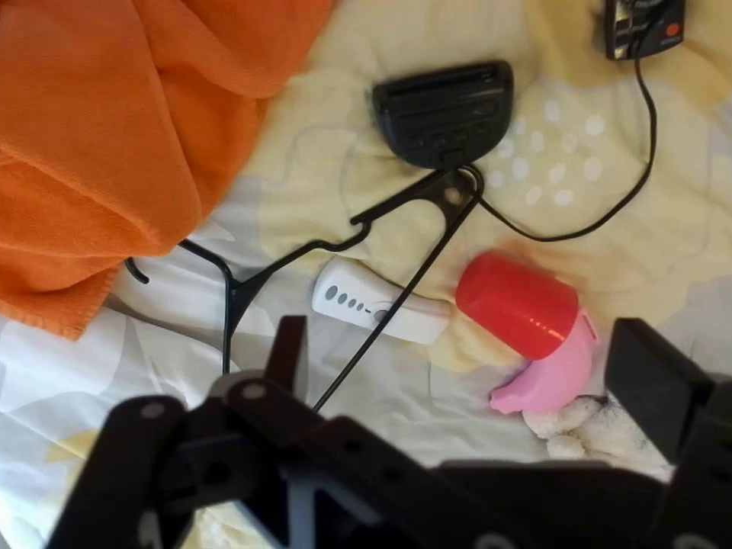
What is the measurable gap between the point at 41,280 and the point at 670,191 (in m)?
0.517

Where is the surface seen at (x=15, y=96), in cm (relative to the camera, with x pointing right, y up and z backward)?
(-18.4, 9.4, -29.0)

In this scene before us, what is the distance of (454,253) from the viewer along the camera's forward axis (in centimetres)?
49.8

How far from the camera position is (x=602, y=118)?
1.387ft

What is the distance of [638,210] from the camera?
0.471 m

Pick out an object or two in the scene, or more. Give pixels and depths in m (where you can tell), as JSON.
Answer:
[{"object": "red cup", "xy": [517, 304], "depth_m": 0.475}, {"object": "black hanger", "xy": [428, 264]}, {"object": "white remote control", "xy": [347, 296], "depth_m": 0.508}]

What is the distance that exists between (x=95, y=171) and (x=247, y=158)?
120 millimetres

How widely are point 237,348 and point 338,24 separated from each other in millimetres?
320

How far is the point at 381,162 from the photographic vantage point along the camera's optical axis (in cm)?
44.4

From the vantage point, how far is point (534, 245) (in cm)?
49.1

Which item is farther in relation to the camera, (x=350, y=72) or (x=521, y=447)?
(x=521, y=447)

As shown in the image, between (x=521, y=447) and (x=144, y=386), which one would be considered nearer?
(x=144, y=386)

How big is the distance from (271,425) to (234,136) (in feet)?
1.097

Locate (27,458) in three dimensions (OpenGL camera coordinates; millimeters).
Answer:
(-360, -196, -586)

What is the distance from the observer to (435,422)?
0.618 m

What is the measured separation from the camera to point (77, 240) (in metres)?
0.370

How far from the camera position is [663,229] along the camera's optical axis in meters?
0.481

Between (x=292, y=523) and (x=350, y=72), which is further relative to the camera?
(x=350, y=72)
